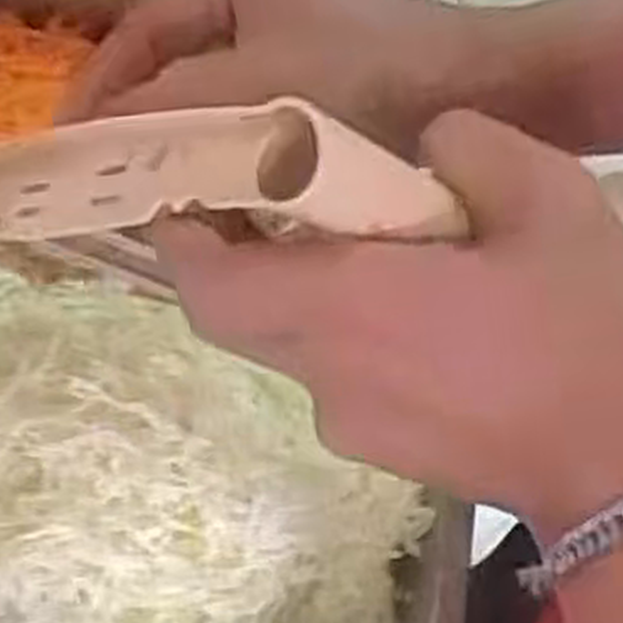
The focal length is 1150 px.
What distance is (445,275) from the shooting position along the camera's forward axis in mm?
295

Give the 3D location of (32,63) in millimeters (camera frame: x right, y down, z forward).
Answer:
(-148, -129, 623)

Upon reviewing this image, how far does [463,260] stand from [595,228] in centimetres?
3.3

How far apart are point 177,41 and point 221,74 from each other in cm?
3.3

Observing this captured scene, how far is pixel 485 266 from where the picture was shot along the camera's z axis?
29.6 cm

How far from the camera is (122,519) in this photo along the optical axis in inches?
18.01

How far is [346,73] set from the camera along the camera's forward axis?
37.3cm

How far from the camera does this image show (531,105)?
0.390m

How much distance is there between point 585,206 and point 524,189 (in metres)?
0.015

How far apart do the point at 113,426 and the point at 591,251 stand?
236mm

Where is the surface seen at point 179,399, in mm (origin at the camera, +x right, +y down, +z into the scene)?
(-55, 37, 473)

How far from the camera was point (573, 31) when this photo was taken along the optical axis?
38.4 centimetres

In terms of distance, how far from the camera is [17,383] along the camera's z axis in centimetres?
48.5

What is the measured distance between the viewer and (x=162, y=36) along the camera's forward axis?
39.2 cm

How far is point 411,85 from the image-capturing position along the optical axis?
37.7 cm

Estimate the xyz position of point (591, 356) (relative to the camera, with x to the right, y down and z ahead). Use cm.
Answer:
(7.0, 1.2, 29.3)
